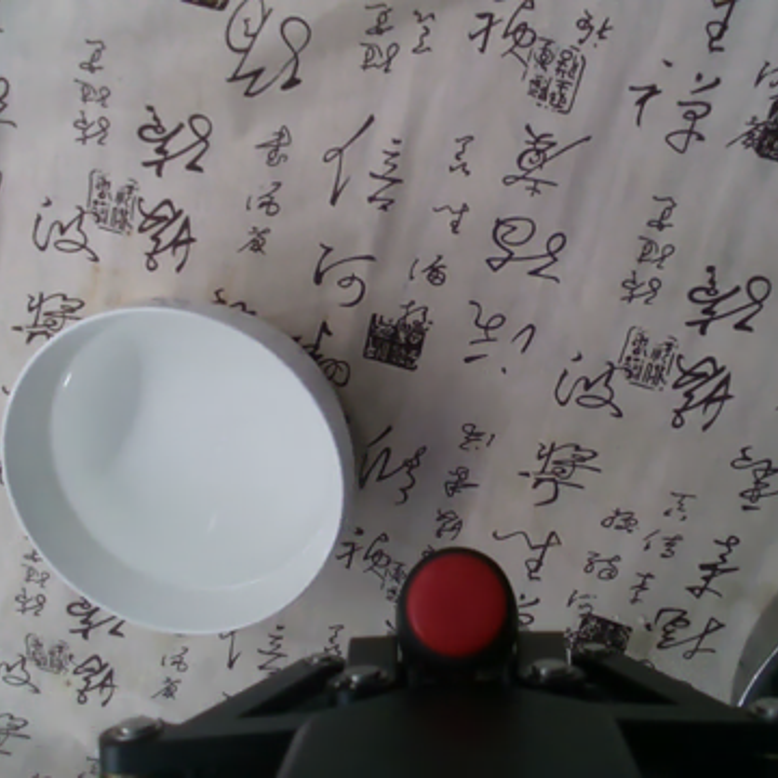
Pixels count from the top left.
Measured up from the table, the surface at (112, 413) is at 2.7 cm.
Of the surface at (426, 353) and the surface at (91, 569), the surface at (91, 569) is higher.
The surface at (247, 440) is 1.6 cm above the table.
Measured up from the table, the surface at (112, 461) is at 2.7 cm.
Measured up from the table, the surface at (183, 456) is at 1.8 cm.
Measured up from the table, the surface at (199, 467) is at 1.8 cm.
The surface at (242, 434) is 1.6 cm above the table.
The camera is 51.1 cm above the table.
